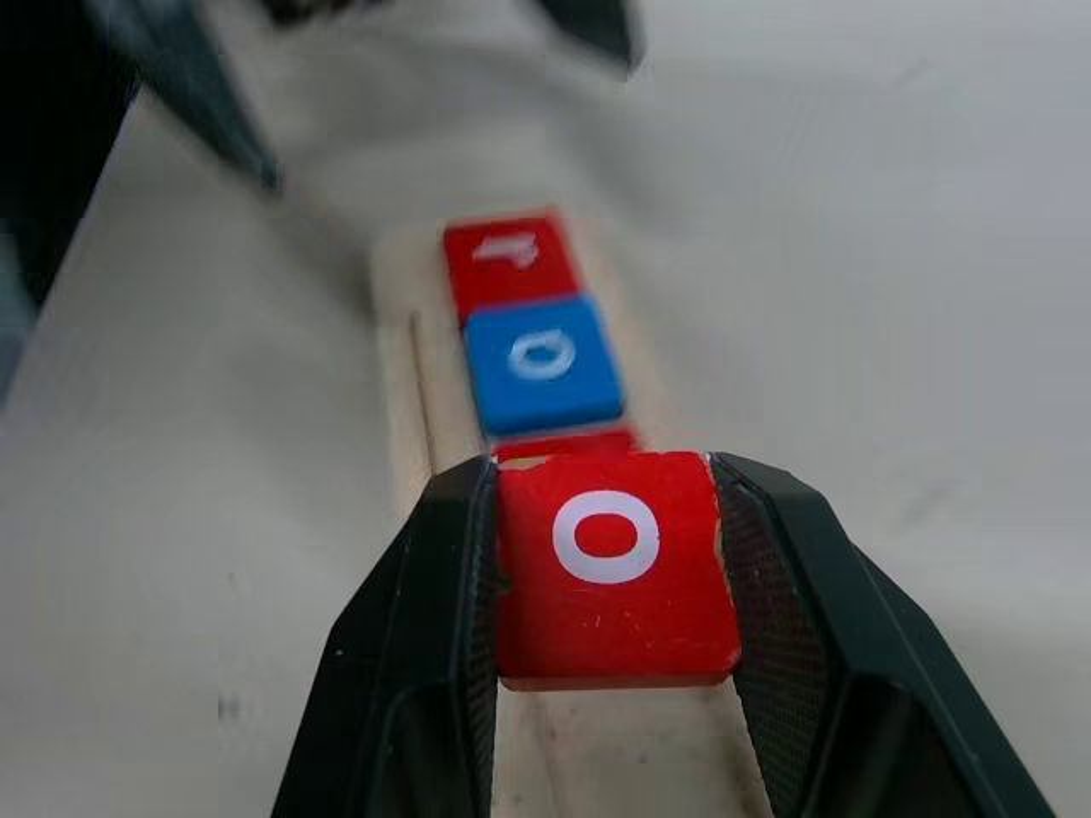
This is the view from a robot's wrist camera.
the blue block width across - 1.2 inches
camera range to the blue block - 5.5 inches
